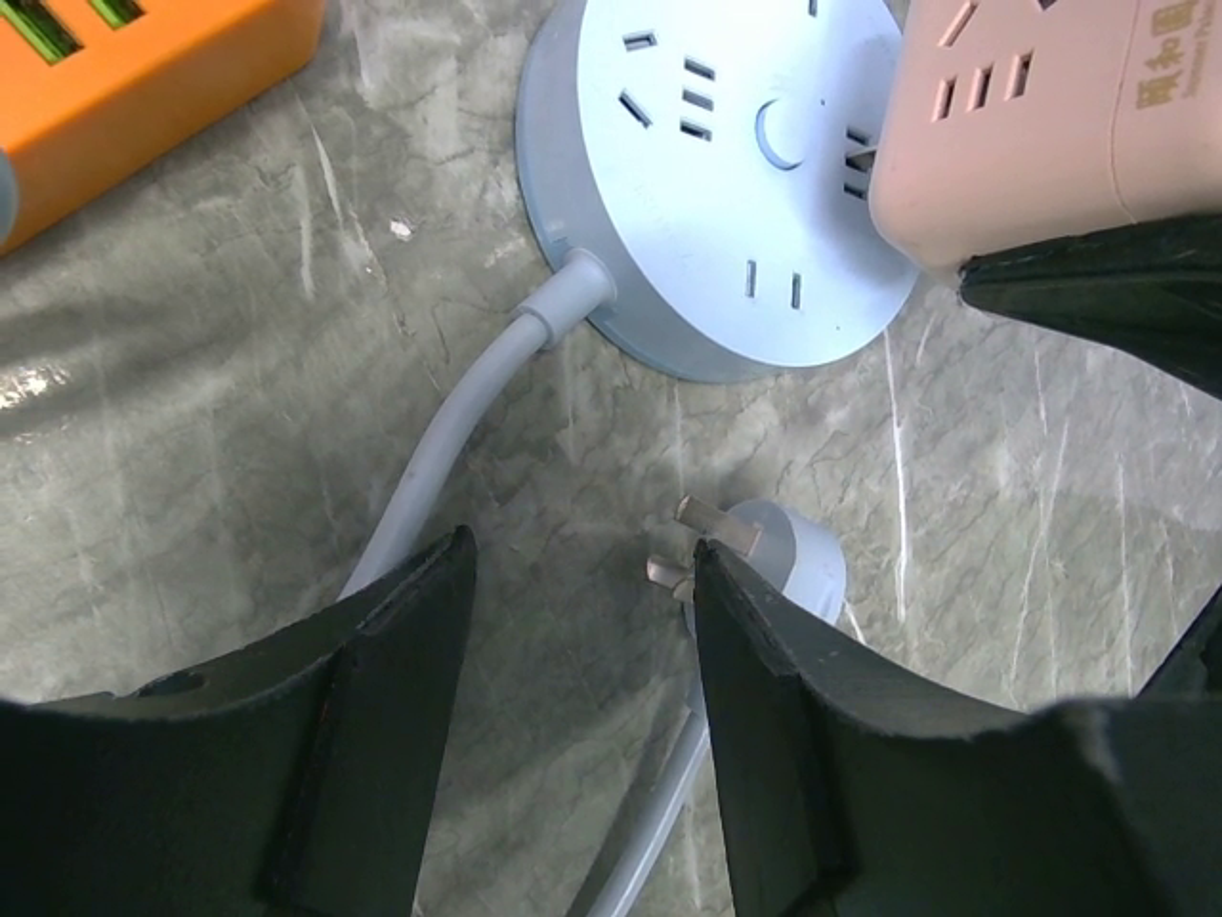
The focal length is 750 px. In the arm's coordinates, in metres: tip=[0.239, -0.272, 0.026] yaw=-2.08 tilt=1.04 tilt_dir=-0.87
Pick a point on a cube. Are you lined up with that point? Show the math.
Cube: at (1051, 115)
Where the gripper would land if it went straight down: (543, 547)
Error right in the picture ≈ 0.043 m
Error up in the picture ≈ 0.070 m
Picture right, in the arm's axes = (cos(yaw), sin(yaw)) = (cos(-2.08), sin(-2.08)) = (-0.487, -0.873)
Picture up, in the arm's axes = (-sin(yaw), cos(yaw)) = (0.873, -0.487)
Move = error right × picture right + error up × picture up = 0.043 × (-0.487, -0.873) + 0.070 × (0.873, -0.487) = (0.040, -0.072) m
Goal = tip + move = (0.239, -0.272) + (0.040, -0.072) = (0.279, -0.344) m
Distance to move = √(0.040² + (-0.072)²) = 0.082 m
Lined up (within 0.02 m)? 0.082 ≥ 0.02, so no
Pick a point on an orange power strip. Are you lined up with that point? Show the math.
Orange power strip: at (134, 79)
Where the gripper would land if it went straight down: (543, 547)
Error right in the picture ≈ -0.077 m
Error up in the picture ≈ 0.067 m
Picture right, in the arm's axes = (cos(yaw), sin(yaw)) = (cos(-2.08), sin(-2.08)) = (-0.487, -0.873)
Picture up, in the arm's axes = (-sin(yaw), cos(yaw)) = (0.873, -0.487)
Move = error right × picture right + error up × picture up = -0.077 × (-0.487, -0.873) + 0.067 × (0.873, -0.487) = (0.096, 0.035) m
Goal = tip + move = (0.239, -0.272) + (0.096, 0.035) = (0.335, -0.237) m
Distance to move = √(0.096² + 0.035²) = 0.102 m
Lined up (within 0.02 m)? 0.102 ≥ 0.02, so no
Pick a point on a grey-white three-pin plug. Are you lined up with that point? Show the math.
Grey-white three-pin plug: at (774, 554)
Where the gripper would land if it went straight down: (543, 547)
Error right in the picture ≈ 0.041 m
Error up in the picture ≈ -0.001 m
Picture right, in the arm's axes = (cos(yaw), sin(yaw)) = (cos(-2.08), sin(-2.08)) = (-0.487, -0.873)
Picture up, in the arm's axes = (-sin(yaw), cos(yaw)) = (0.873, -0.487)
Move = error right × picture right + error up × picture up = 0.041 × (-0.487, -0.873) + (-0.001) × (0.873, -0.487) = (-0.021, -0.035) m
Goal = tip + move = (0.239, -0.272) + (-0.021, -0.035) = (0.218, -0.307) m
Distance to move = √((-0.021)² + (-0.035)²) = 0.041 m
Lined up (within 0.02 m)? 0.041 ≥ 0.02, so no
